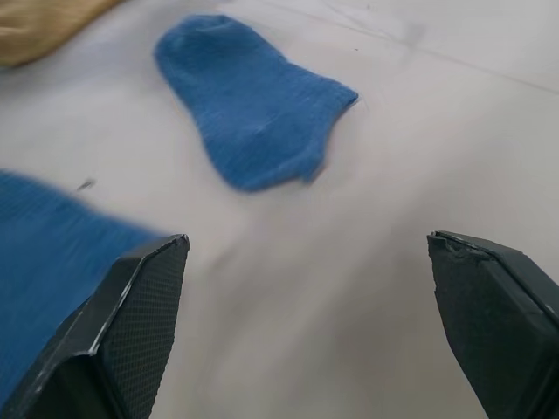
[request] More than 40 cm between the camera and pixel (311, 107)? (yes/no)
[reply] No.
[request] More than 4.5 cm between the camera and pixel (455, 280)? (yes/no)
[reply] Yes.
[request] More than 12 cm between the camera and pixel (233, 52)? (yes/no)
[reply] Yes.
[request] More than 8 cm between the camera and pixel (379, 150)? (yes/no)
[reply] Yes.
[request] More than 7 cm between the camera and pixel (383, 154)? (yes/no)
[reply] Yes.
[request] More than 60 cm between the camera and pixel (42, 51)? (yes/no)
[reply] No.
